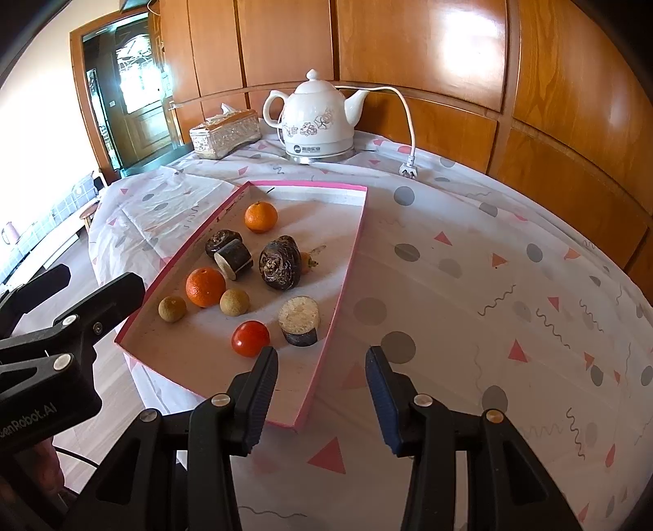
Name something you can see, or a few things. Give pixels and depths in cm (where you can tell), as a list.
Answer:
- red tomato (250, 338): 18.2 cm
- white ceramic kettle (316, 119): 39.2 cm
- pink-rimmed tray (347, 266)
- tissue box (225, 133): 52.7 cm

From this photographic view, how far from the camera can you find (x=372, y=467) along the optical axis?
0.447ft

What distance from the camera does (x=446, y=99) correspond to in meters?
0.339

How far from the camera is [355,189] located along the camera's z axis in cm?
32.1

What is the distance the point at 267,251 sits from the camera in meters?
0.229

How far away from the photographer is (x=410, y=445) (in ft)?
0.201

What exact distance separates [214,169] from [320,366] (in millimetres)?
518

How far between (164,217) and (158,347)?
276 mm

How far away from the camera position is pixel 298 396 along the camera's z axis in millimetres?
172

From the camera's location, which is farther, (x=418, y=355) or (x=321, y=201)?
(x=321, y=201)

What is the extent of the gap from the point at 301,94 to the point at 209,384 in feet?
1.617

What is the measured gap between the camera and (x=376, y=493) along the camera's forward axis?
0.123 m

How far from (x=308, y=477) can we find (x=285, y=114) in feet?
1.804

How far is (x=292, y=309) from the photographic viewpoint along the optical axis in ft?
0.642

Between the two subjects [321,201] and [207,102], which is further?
[207,102]

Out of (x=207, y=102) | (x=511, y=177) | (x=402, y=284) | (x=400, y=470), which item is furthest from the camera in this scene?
(x=207, y=102)

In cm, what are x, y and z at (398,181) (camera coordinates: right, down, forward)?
(11.6, -15.4, 34.0)

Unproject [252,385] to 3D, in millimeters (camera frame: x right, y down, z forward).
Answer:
(-25, 37, 84)
